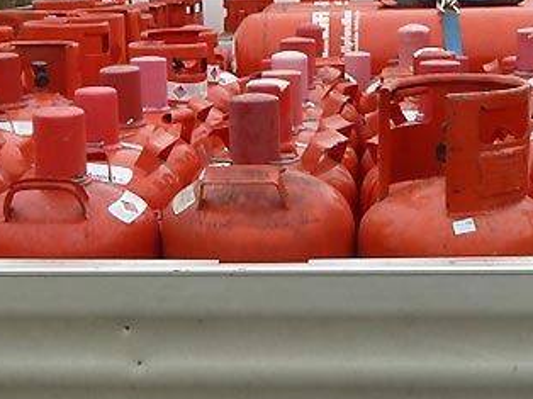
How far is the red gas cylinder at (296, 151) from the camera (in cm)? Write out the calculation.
Edge pixels: (246, 85), (358, 192)
Real span: about 27.1 cm
Span in pixels = sqrt((358 - 246)^2 + (192 - 85)^2) = 155 px
Focal length: about 1200 px
Distance from the camera = focal length * real span / span in pixels = 1200 * 27.1 / 155 = 209.8 cm
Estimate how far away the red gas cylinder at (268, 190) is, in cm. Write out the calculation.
Edge pixels: (161, 219), (355, 219)
Real span: about 29.1 cm
Span in pixels = 355 - 161 = 194 px
Distance from the camera = focal length * real span / span in pixels = 1200 * 29.1 / 194 = 180.0 cm
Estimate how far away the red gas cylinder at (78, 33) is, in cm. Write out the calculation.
Edge pixels: (17, 36), (111, 36)
Real span: about 24.4 cm
Span in pixels = 111 - 17 = 94 px
Distance from the camera = focal length * real span / span in pixels = 1200 * 24.4 / 94 = 311.5 cm
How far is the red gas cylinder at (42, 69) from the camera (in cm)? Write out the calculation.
Edge pixels: (12, 51), (79, 51)
Real span: about 15.2 cm
Span in pixels = 79 - 12 = 67 px
Distance from the camera = focal length * real span / span in pixels = 1200 * 15.2 / 67 = 272.2 cm
